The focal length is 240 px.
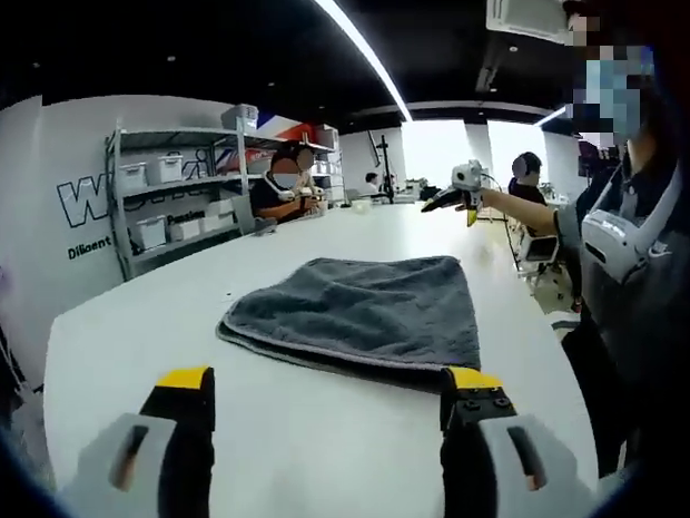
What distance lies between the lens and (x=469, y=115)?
504.1 centimetres

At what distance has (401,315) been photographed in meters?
0.295

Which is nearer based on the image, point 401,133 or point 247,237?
point 247,237

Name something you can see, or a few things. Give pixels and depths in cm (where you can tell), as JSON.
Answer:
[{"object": "grey towel", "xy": [360, 311], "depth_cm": 31.4}, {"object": "white table", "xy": [131, 350]}]

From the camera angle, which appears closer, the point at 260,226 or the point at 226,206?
the point at 260,226

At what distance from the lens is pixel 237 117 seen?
94.35 inches

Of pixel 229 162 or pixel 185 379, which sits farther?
pixel 229 162

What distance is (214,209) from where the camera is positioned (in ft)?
7.979

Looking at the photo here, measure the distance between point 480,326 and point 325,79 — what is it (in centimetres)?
447.9

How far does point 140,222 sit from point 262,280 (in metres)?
2.038

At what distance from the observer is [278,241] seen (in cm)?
98.9

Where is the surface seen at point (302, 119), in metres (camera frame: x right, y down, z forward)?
(-1.039, -3.462, 5.037)

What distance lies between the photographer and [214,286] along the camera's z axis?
519 mm

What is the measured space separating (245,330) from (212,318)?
12.2 cm

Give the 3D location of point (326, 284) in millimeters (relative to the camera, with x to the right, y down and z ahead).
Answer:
(-32, 44, 403)

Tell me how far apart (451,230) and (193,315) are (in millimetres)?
928

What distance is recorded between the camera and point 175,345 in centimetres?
28.0

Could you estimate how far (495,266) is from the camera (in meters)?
0.474
